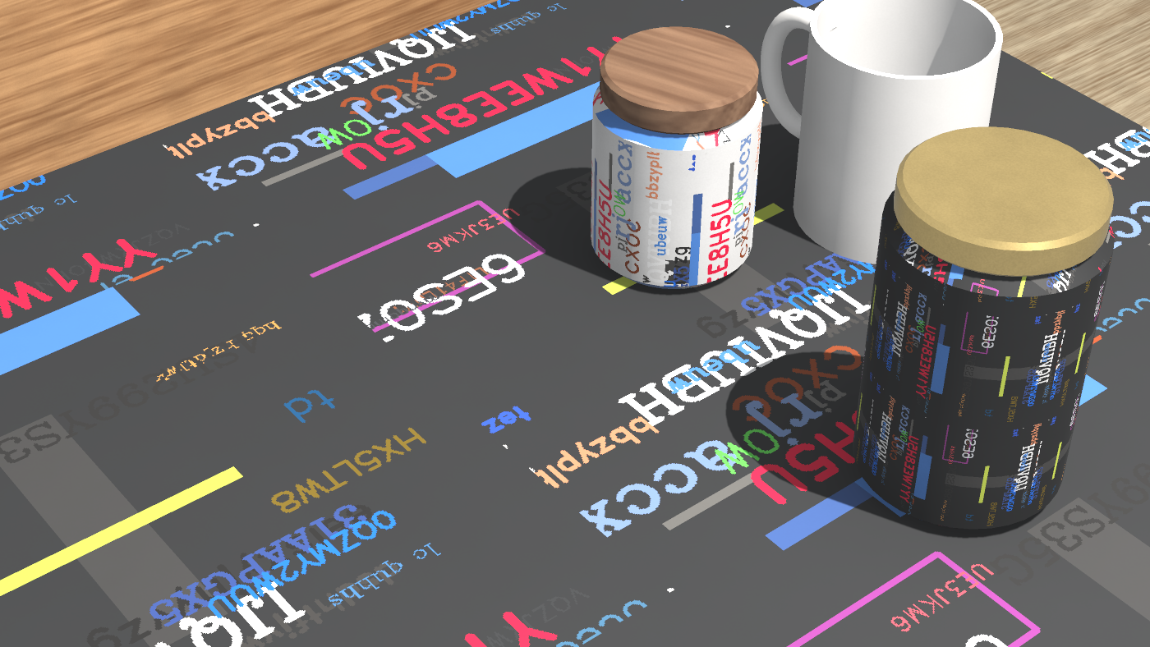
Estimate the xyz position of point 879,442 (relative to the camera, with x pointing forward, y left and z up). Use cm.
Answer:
(77.2, -12.0, -4.7)

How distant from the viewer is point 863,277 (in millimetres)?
908

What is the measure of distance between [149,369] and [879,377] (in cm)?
31.7

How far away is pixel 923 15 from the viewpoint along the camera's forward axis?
0.92m

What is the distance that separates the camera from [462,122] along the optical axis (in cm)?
100.7

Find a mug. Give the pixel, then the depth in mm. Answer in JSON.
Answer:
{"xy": [876, 106], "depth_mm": 864}

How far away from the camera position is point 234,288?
0.90 m

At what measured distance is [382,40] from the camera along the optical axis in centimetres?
135.1

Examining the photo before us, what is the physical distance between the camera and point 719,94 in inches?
33.21

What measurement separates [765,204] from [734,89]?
0.384ft

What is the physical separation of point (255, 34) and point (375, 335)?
46.5cm

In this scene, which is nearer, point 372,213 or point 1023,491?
point 1023,491

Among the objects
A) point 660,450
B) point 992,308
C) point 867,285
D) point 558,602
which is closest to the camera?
point 992,308

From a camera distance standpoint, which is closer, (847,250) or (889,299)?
(889,299)

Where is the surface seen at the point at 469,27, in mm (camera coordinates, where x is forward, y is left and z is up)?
(1082, 58, 163)

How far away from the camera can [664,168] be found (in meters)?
0.85

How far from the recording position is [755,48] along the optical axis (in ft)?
3.50

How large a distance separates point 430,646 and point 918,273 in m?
0.23
